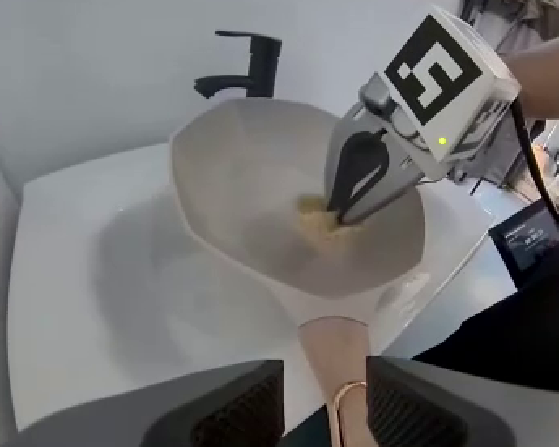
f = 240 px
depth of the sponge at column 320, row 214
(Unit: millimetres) 238 millimetres.
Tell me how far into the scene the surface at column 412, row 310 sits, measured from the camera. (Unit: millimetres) I'd estimate 233 millimetres.
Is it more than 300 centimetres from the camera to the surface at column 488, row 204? No.
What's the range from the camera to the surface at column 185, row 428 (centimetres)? I'd say 5 centimetres.
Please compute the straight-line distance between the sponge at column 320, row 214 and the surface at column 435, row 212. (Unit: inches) I'd say 10 inches.
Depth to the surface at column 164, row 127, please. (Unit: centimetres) Roughly 39 centimetres from the viewpoint.
